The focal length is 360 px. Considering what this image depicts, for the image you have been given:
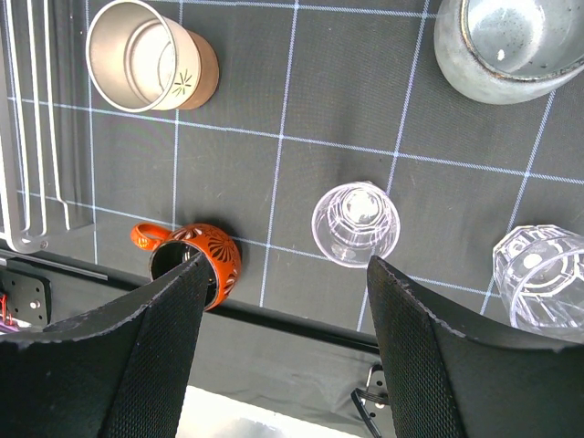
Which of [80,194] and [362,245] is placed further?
[80,194]

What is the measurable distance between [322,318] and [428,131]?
0.21m

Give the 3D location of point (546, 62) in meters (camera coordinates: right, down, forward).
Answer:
(0.183, -0.113, 0.255)

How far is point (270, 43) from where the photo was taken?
31.2 centimetres

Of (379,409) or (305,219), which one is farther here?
(379,409)

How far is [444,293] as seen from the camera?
328 mm

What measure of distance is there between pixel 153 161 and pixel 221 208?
8.8 cm

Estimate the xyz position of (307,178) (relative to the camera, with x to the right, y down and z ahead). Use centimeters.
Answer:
(1.4, -3.8, 33.4)

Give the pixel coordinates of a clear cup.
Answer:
(356,224)

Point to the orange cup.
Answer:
(185,255)

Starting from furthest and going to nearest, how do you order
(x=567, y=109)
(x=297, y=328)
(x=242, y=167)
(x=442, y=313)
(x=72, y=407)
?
(x=297, y=328), (x=242, y=167), (x=567, y=109), (x=442, y=313), (x=72, y=407)

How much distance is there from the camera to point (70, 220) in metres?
0.42

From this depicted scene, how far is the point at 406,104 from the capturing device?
0.971 ft

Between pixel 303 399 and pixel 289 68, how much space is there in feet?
1.12

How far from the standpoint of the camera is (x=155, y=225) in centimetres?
35.4

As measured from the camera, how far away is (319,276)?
1.170ft

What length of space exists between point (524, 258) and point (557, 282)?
87 mm

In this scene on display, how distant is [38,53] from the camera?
1.235ft

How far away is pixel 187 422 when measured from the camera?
0.45 meters
